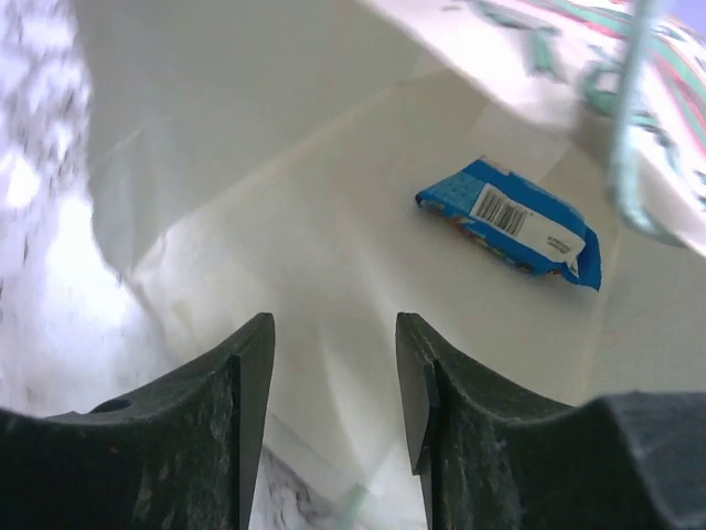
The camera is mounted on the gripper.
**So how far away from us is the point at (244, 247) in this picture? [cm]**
23

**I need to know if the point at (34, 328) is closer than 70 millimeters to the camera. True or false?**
False.

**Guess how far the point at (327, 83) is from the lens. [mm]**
328

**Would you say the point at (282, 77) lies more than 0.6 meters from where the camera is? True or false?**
False.

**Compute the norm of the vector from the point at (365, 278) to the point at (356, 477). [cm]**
10

